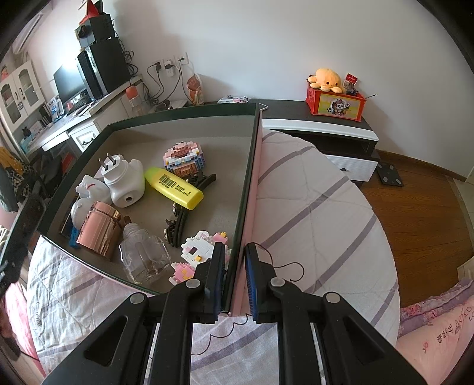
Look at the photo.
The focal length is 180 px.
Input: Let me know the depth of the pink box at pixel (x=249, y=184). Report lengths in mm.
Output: 138 mm
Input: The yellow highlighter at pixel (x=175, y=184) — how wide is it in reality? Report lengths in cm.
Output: 2.4 cm
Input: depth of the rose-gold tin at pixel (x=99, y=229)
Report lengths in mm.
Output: 147 mm
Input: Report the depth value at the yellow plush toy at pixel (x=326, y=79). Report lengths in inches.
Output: 27.2 in
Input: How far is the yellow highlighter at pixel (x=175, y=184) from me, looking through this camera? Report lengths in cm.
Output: 17.8 cm
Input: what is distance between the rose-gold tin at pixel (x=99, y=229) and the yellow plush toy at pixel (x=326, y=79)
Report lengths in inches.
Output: 41.5 in
